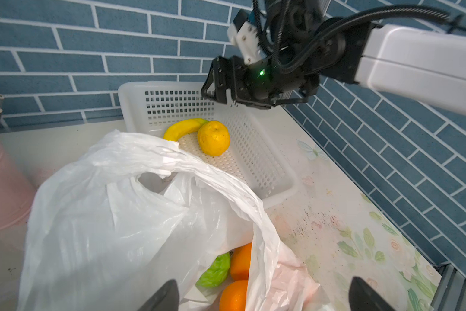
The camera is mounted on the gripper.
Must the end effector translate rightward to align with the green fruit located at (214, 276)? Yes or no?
No
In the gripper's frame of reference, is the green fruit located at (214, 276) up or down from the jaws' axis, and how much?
Move the gripper 0.186 meters down.
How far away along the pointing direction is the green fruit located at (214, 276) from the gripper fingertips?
0.149 meters from the fingertips.
